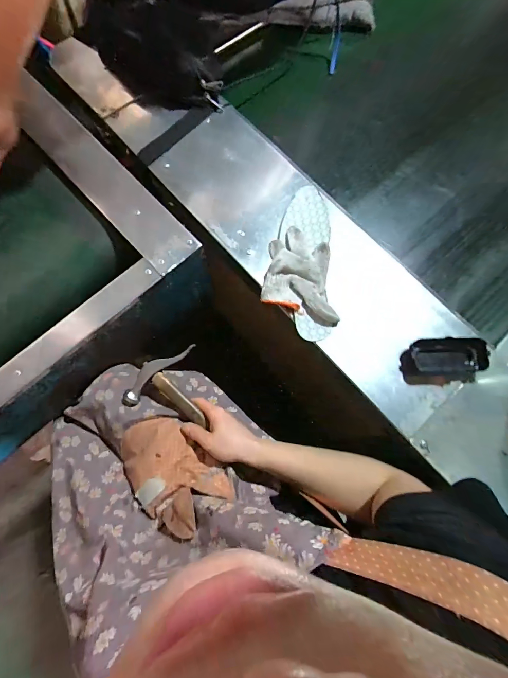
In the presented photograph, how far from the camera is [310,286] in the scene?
530 millimetres

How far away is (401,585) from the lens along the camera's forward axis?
22.0 cm

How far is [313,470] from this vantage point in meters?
0.45

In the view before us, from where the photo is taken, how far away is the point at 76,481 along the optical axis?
1.793 feet

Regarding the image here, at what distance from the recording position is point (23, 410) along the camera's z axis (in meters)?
0.52

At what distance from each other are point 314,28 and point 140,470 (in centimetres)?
95.1

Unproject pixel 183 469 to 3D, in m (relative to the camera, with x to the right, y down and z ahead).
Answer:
(-0.107, 0.200, 0.515)

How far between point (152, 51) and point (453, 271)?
722mm

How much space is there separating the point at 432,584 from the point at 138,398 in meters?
0.47

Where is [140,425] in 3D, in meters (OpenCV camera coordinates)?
(-0.183, 0.140, 0.544)

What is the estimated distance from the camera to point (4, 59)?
1.446 feet

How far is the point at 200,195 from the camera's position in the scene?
590 millimetres

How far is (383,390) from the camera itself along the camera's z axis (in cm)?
50.0

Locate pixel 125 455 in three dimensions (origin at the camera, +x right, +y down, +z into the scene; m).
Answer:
(-0.213, 0.194, 0.560)

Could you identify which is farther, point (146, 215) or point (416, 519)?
point (146, 215)

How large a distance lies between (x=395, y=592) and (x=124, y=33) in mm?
980

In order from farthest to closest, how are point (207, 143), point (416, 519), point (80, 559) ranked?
point (207, 143) → point (80, 559) → point (416, 519)

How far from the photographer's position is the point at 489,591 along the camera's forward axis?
19.6 cm

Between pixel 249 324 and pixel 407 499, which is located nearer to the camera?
pixel 407 499

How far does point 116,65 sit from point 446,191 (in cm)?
71.2

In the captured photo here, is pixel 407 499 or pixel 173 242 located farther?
pixel 173 242

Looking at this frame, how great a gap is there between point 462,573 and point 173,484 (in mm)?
401

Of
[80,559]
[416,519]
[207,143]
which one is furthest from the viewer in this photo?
[207,143]
